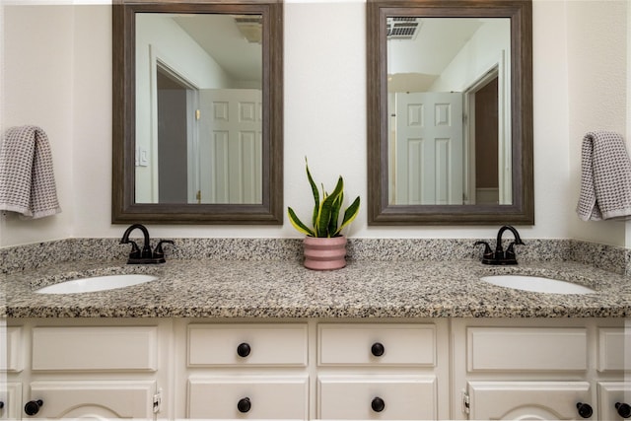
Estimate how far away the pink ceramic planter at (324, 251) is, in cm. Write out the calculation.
Edges: (303, 253), (346, 253)
Physical span ≈ 15.2 cm
Apparent span = 346 − 303 = 43 px
Focal length ≈ 300 px
Distance from the camera = focal length × physical span / apparent span = 300 × 15.2 / 43 = 106.0 cm
